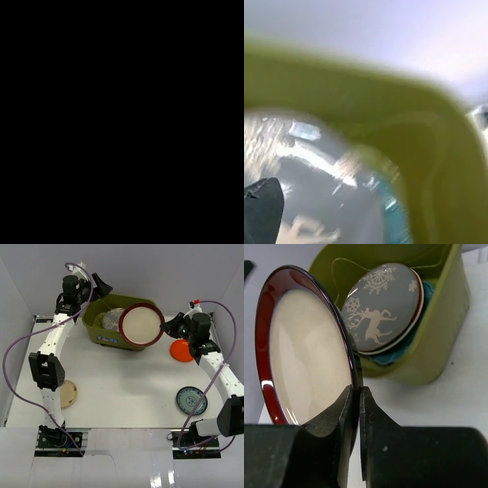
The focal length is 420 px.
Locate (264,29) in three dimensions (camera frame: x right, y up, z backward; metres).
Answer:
(-0.090, 0.083, -0.391)

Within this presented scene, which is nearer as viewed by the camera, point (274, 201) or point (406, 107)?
point (274, 201)

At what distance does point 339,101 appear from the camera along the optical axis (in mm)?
431

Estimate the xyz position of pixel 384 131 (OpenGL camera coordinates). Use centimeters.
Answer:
(2.3, -1.1, -49.3)

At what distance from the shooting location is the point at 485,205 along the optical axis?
0.414m

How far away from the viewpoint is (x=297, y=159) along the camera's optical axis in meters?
0.412

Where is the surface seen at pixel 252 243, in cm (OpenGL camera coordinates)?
(-3.4, -3.6, -12.6)

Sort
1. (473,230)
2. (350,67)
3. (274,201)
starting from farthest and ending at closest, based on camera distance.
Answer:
(473,230), (350,67), (274,201)

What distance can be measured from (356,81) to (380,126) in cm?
10.1

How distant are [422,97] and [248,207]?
33.3 cm

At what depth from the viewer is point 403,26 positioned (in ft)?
1.526

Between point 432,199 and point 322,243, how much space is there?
0.150 metres

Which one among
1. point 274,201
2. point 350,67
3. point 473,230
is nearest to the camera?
point 274,201

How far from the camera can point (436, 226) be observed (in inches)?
18.48

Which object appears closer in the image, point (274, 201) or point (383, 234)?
point (274, 201)

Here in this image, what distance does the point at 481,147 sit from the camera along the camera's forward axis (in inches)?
16.88

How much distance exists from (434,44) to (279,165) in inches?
10.17

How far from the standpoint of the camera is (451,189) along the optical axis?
1.503ft

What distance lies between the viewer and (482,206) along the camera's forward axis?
417 millimetres

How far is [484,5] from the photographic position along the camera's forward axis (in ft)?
1.589

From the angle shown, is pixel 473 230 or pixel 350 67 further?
pixel 473 230

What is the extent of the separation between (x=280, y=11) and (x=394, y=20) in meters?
0.129

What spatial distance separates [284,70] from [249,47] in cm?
4.2
